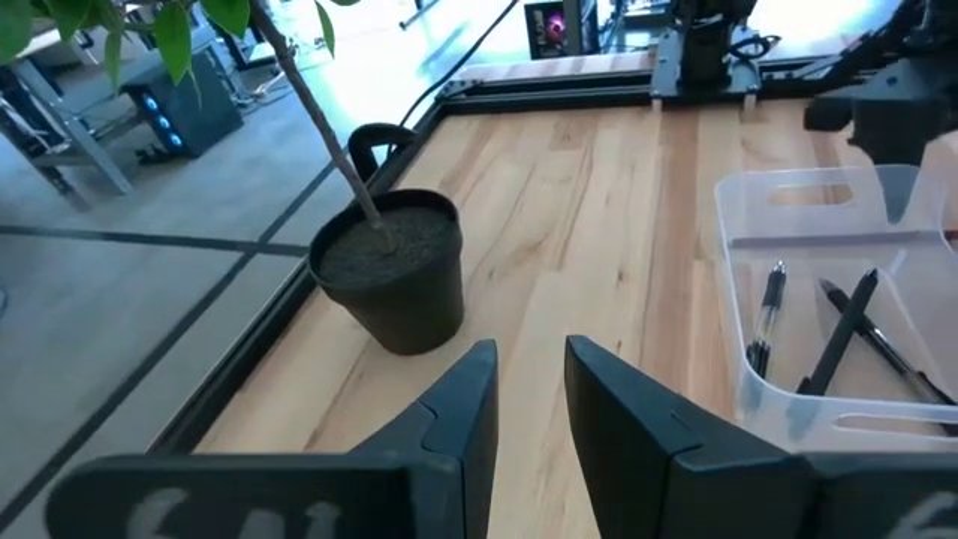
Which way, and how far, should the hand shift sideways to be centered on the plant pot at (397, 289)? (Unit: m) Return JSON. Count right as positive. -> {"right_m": -0.071}
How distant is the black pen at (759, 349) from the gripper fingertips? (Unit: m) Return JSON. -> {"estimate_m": 0.305}
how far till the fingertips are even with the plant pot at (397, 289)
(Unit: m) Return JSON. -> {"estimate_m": 0.220}
